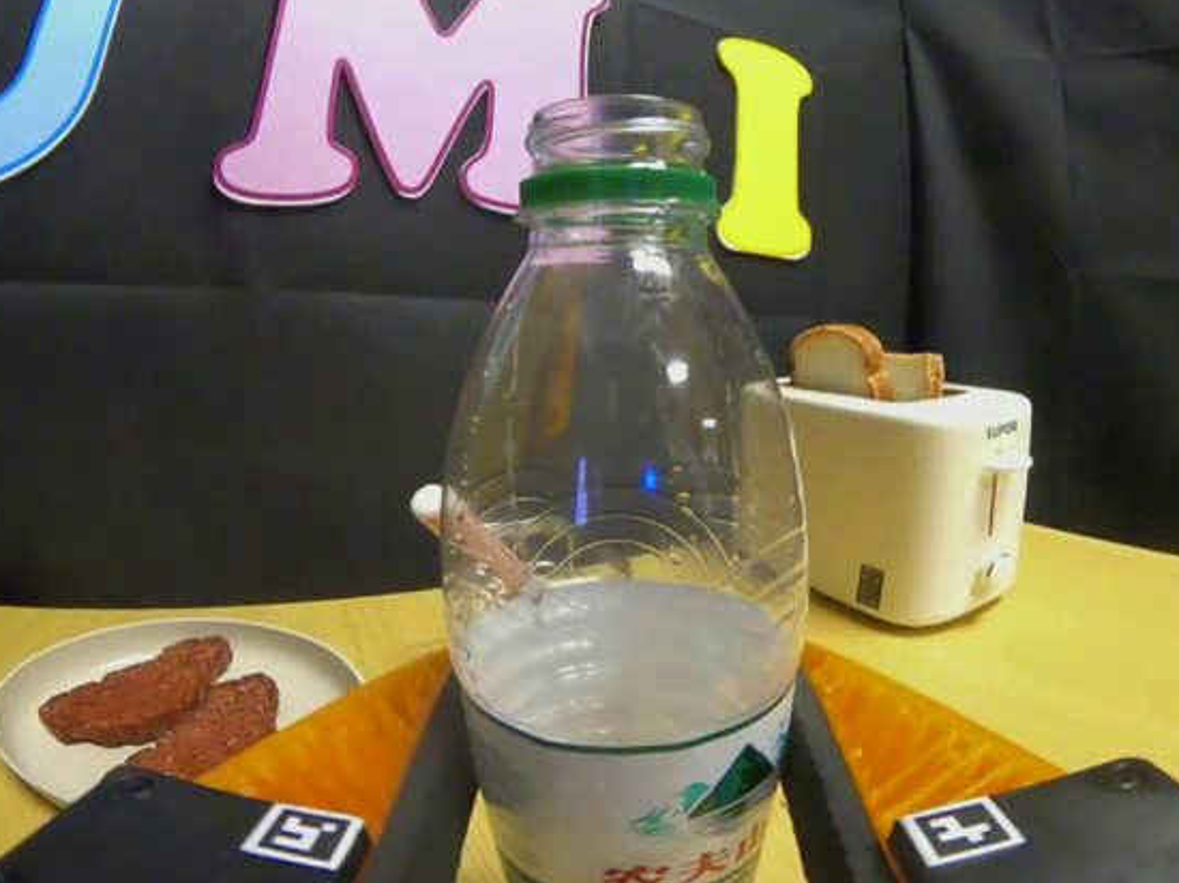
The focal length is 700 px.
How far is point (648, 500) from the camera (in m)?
0.097
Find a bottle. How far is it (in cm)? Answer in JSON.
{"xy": [622, 573], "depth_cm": 9.6}
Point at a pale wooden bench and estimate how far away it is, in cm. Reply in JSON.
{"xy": [1135, 659], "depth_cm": 31.6}
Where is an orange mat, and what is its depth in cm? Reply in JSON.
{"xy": [944, 746], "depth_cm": 9.2}
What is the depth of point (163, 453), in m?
0.398
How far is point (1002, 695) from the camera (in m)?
0.306
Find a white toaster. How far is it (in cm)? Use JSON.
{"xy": [912, 498], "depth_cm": 38.3}
